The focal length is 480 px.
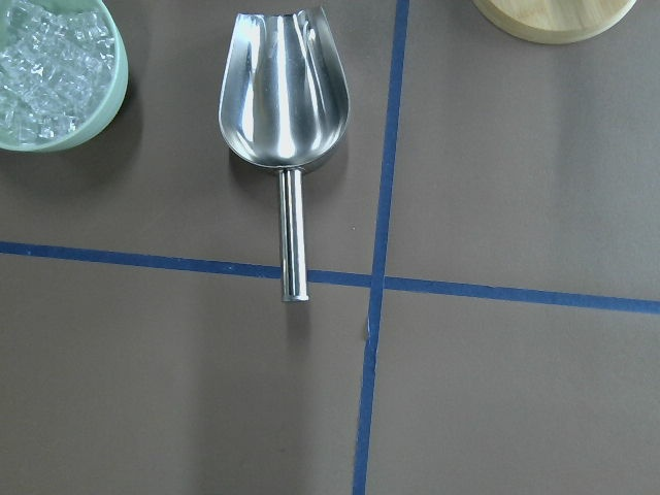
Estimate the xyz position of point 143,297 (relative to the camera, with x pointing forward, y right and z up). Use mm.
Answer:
(388, -152, -42)

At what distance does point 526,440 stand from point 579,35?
1.059 feet

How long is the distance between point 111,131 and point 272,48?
0.495ft

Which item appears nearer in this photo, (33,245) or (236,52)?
(236,52)

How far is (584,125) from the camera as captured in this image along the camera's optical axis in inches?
15.01

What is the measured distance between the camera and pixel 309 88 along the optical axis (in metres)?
0.368

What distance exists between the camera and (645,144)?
0.378 metres

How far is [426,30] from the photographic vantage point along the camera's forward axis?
39.2cm

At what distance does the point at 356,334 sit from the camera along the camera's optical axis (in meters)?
0.378

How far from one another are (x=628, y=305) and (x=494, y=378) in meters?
0.119

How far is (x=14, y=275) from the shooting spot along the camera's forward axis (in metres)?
0.393

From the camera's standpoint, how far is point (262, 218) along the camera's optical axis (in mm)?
388

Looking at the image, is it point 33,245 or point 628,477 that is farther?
point 33,245

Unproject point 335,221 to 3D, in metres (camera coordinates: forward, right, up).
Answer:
(0.385, 0.004, 0.020)

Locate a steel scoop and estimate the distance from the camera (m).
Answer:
[286, 97], 0.369 m

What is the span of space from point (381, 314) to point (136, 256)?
0.204 meters

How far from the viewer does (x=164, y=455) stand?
0.379 m
